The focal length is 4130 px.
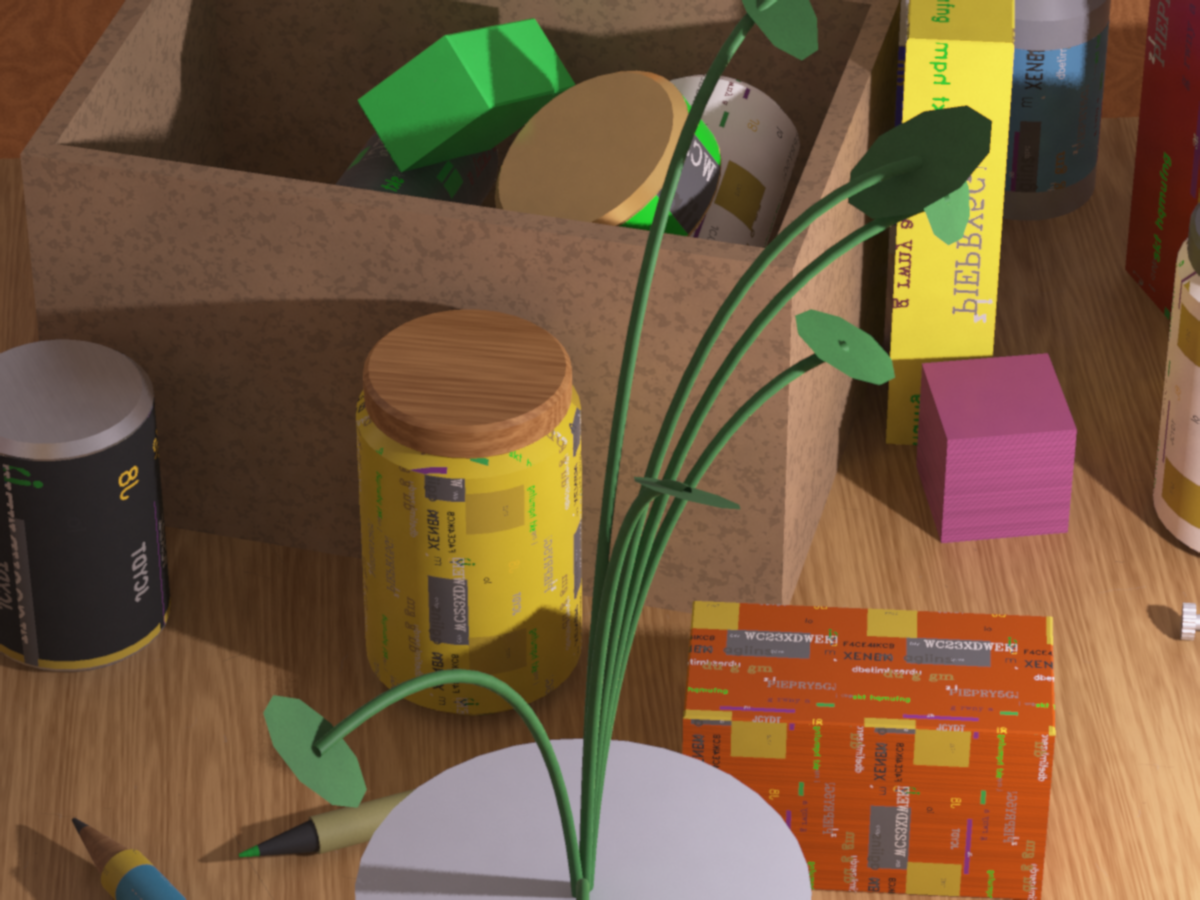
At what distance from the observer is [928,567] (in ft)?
5.376

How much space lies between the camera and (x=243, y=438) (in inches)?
63.85

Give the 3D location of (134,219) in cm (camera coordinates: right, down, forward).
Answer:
(-17.7, -8.8, 157.1)

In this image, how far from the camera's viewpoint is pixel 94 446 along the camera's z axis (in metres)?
1.525

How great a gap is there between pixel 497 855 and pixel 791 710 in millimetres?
170

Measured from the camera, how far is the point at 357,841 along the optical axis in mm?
1504

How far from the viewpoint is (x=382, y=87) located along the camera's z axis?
5.351 feet

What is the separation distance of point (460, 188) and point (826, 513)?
19.7cm

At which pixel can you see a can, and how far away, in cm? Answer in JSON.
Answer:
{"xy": [79, 508], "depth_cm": 153.6}

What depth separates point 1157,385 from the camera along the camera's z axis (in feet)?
5.696

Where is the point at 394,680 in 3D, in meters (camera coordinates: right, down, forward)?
(-0.078, 0.087, 1.565)

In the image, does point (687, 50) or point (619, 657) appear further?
point (687, 50)

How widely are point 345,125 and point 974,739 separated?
462 mm

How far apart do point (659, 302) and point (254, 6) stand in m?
0.293

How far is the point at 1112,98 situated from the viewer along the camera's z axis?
2.209 meters

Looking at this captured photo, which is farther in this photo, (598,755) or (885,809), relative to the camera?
(885,809)

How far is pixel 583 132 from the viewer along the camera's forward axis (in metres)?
1.585

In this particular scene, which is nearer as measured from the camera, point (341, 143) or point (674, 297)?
point (674, 297)
